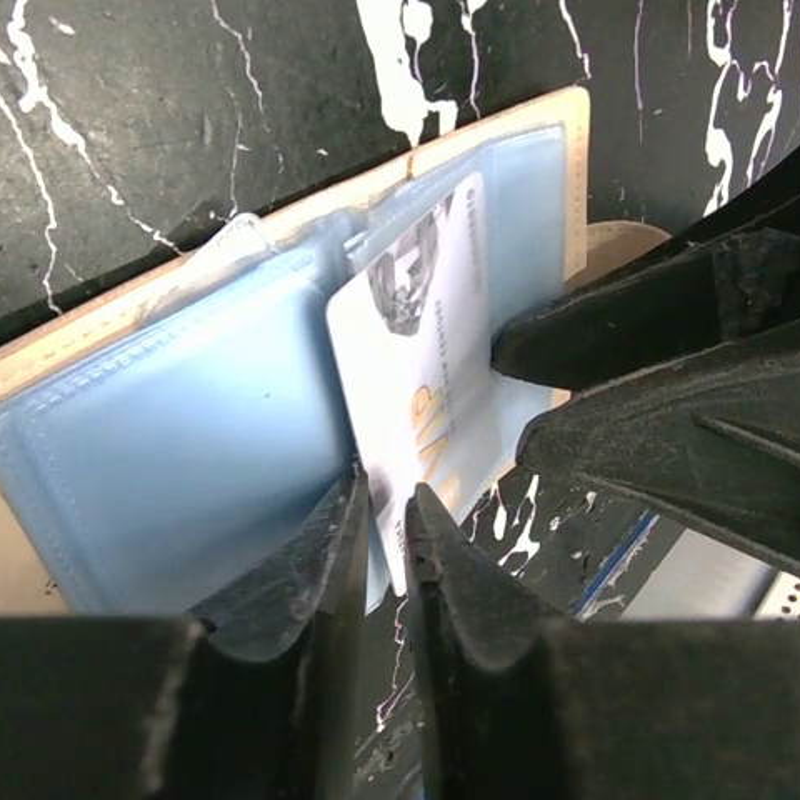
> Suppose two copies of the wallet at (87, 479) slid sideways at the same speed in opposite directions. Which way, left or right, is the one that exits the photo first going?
Left.
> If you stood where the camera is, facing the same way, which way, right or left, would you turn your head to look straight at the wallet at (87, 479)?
Left.
